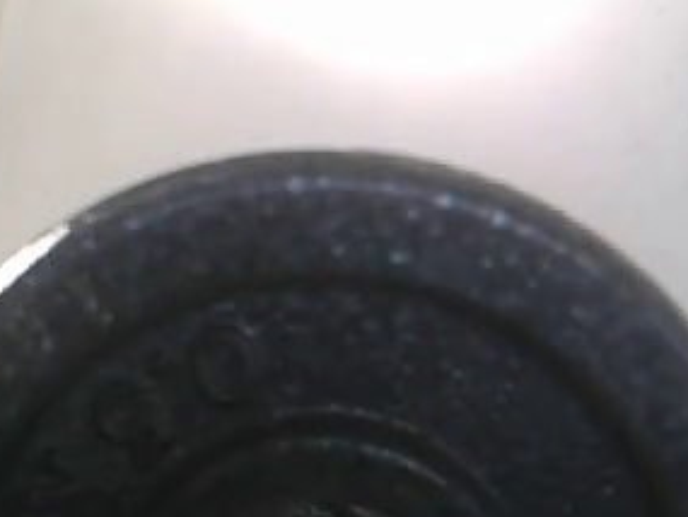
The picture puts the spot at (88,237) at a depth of 94 mm.
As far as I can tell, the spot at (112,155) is 670 mm from the camera.
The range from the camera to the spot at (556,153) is 317 mm.
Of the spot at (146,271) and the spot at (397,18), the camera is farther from the spot at (397,18).
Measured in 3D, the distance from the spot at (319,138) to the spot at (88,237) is 352 mm.
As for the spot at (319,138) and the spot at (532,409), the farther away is the spot at (319,138).
